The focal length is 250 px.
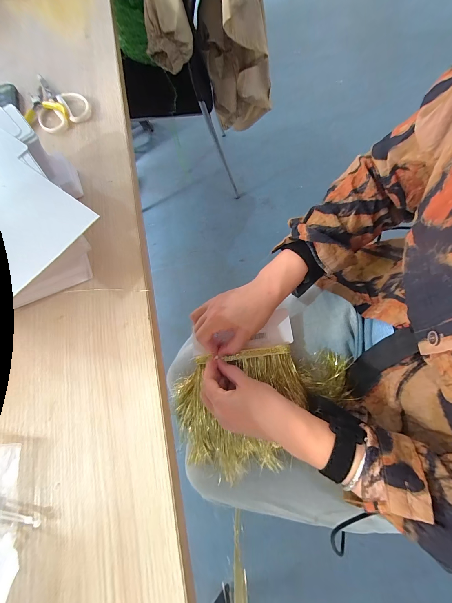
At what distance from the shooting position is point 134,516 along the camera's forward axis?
219mm

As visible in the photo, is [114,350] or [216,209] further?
[216,209]

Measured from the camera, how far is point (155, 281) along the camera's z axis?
110.2 centimetres

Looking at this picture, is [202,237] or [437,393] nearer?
[437,393]

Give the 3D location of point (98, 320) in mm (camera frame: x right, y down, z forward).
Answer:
(-140, 21, 280)

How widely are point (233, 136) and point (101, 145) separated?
1186 mm

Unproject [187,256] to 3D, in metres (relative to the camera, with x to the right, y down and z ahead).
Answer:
(-0.177, -0.205, 1.154)

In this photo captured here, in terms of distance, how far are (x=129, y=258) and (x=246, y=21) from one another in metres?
0.750

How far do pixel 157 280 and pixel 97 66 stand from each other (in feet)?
2.442

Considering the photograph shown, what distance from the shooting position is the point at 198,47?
71.7cm

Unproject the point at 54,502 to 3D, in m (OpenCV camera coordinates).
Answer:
(-0.153, 0.178, 0.225)

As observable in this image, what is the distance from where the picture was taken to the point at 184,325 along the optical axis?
3.310 feet

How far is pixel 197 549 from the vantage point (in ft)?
2.668

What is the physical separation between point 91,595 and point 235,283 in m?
0.957

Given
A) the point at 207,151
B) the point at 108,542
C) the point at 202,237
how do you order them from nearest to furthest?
the point at 108,542 → the point at 202,237 → the point at 207,151

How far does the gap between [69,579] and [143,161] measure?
154.3 cm

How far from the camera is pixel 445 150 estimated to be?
0.692ft

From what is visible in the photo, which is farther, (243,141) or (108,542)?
(243,141)

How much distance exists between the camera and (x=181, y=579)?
0.201m

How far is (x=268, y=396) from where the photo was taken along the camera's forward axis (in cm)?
31.3

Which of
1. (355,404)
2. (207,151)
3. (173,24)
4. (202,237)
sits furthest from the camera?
(207,151)

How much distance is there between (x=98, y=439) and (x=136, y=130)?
162.1 centimetres

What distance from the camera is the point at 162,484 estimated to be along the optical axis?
22.4cm
